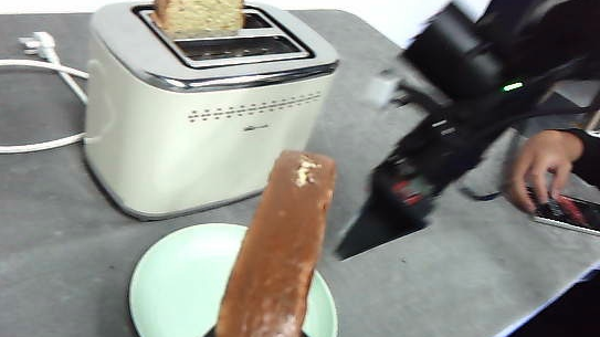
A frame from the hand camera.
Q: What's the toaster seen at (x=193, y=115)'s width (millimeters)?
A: About 247 millimeters across.
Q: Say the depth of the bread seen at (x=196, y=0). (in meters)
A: Around 0.494 meters.
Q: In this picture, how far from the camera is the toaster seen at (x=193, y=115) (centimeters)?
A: Close to 45.0 centimeters.
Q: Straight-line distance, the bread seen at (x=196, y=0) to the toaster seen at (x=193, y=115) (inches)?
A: approx 5.1 inches
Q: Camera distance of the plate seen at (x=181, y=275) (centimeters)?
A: The depth is 50.0 centimeters.
